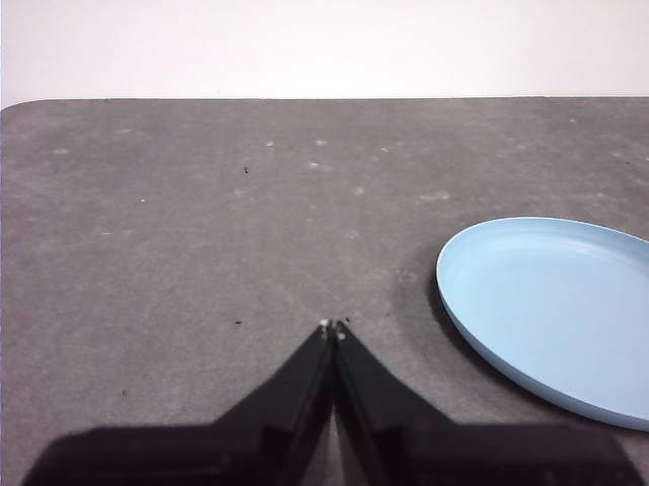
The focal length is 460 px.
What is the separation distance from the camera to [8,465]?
0.700 ft

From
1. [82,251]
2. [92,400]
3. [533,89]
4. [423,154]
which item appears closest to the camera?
[92,400]

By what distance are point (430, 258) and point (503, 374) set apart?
0.13 meters

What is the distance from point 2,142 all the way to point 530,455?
65.9 cm

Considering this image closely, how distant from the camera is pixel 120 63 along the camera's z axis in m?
0.69

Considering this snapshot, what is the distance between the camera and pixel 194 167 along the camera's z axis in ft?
1.65

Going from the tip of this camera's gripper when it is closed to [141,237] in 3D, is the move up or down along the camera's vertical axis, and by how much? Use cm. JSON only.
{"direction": "up", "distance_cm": 3.2}

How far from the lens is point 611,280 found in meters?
0.35

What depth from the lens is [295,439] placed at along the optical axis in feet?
0.25

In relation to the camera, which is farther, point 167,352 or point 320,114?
point 320,114

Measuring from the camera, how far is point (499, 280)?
13.59 inches

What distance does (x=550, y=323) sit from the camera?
308 millimetres

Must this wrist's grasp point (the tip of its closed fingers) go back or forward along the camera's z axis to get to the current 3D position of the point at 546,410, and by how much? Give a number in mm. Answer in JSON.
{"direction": "forward", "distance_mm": 121}

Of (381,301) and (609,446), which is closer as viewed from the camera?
(609,446)

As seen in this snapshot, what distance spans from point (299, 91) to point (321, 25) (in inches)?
4.04

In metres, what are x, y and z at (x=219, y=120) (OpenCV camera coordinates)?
(-0.156, -0.171, 0.639)

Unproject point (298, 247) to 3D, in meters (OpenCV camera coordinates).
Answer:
(-0.028, 0.003, 0.379)

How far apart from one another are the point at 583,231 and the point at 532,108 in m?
0.43

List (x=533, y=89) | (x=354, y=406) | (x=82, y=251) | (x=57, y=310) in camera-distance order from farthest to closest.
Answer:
(x=533, y=89), (x=82, y=251), (x=57, y=310), (x=354, y=406)

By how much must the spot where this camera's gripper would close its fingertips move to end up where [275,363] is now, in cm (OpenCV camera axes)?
(-3.4, 4.4, 14.0)

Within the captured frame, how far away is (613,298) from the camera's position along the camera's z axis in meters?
0.33

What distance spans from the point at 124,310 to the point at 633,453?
305mm

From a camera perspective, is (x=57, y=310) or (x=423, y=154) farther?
(x=423, y=154)

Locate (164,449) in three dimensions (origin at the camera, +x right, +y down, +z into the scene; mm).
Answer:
(-20, 24, 54)

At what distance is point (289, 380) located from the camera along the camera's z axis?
0.10 meters

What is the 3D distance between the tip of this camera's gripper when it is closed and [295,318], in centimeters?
17.8

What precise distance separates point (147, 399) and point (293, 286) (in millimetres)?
125
